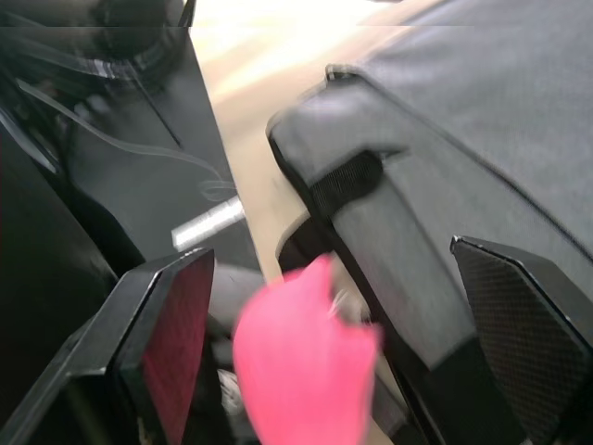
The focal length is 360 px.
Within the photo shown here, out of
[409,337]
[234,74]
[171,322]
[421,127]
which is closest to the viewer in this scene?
[171,322]

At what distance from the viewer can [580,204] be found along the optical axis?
0.555 ft

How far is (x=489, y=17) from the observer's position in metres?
0.28

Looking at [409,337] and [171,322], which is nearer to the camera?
[171,322]

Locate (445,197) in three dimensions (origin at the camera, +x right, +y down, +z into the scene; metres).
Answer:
(0.081, -0.014, 0.196)

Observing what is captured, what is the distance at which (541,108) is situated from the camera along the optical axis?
0.21 meters

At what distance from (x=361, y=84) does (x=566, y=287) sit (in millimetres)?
246

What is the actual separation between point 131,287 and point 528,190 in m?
0.19

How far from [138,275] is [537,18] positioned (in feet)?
1.06

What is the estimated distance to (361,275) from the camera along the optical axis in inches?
8.14

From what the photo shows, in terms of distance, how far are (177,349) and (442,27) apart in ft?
1.05

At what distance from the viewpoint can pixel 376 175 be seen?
0.23 m

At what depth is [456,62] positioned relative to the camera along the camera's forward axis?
0.848 feet

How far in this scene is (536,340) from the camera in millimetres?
67

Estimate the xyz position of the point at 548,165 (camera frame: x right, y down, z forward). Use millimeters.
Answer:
(130, -29, 186)

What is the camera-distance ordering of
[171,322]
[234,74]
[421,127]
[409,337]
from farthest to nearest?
[234,74]
[421,127]
[409,337]
[171,322]

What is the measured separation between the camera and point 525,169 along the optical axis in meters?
0.19

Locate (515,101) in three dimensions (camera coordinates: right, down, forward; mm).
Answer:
(133, -73, 219)

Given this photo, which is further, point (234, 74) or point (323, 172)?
point (234, 74)

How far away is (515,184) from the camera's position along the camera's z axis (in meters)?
0.18

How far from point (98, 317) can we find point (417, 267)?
0.15m

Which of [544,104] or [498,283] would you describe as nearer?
[498,283]

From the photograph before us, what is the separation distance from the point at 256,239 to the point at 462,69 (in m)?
0.19
